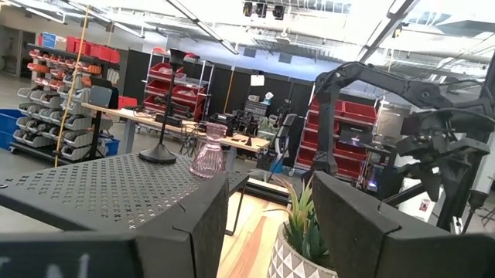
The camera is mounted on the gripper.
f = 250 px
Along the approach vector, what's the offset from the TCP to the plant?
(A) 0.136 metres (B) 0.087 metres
A
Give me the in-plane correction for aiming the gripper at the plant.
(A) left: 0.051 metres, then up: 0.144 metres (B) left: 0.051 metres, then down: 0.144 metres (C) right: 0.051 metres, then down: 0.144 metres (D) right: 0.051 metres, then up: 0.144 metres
C
